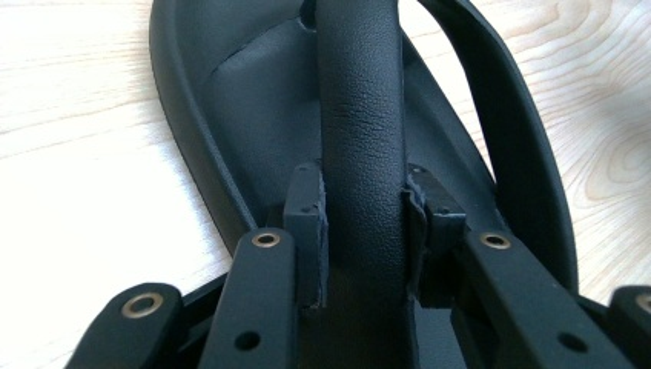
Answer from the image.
how far is it pixel (215, 28) to pixel (283, 148)
A) 1.8 cm B) 4.9 cm C) 1.1 cm D) 3.0 cm
B) 4.9 cm
please estimate depth for pixel (634, 48)
A) 19.2 cm B) 13.1 cm C) 28.1 cm
C) 28.1 cm
Between pixel (186, 343) and pixel (608, 37), what's closest to the camera?
A) pixel (186, 343) B) pixel (608, 37)
A) pixel (186, 343)
Of pixel (413, 212) and pixel (215, 28), which one is farther from the camera?
A) pixel (413, 212) B) pixel (215, 28)
B) pixel (215, 28)
Find the depth of pixel (283, 148).
A) 10.6 cm B) 6.3 cm
A) 10.6 cm
At what distance from the camera does pixel (102, 156) appear?
A) 52.2 cm B) 24.7 cm C) 11.7 cm
C) 11.7 cm
